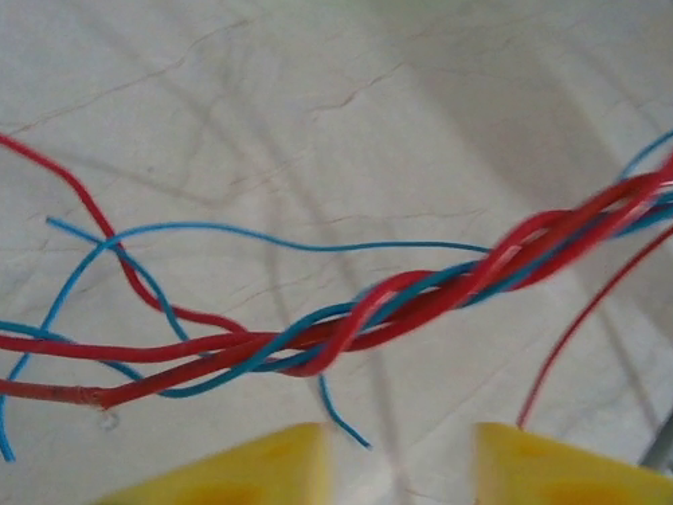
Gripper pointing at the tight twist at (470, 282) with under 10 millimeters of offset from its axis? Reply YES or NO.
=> NO
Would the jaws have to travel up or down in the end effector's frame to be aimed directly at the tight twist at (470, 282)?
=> up
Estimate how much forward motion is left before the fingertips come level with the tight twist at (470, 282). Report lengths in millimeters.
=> 6
